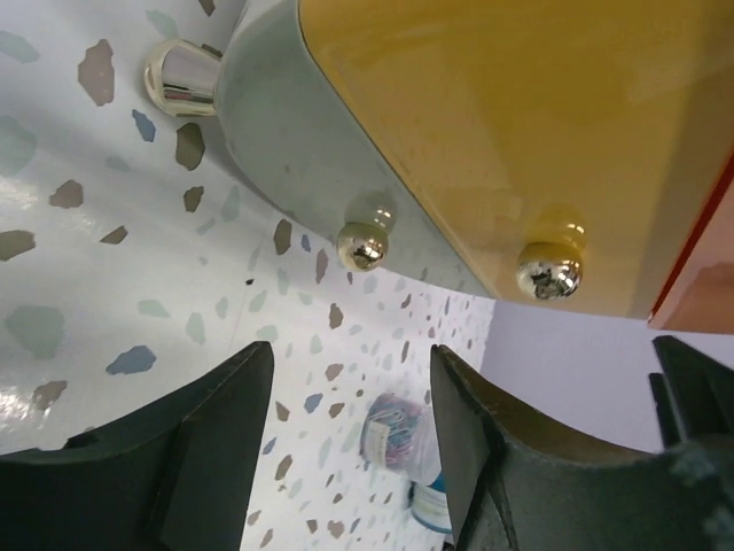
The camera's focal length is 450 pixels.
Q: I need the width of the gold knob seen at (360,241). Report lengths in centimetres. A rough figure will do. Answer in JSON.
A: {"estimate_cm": 2}
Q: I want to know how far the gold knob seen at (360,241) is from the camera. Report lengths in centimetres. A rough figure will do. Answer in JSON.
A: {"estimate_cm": 19}
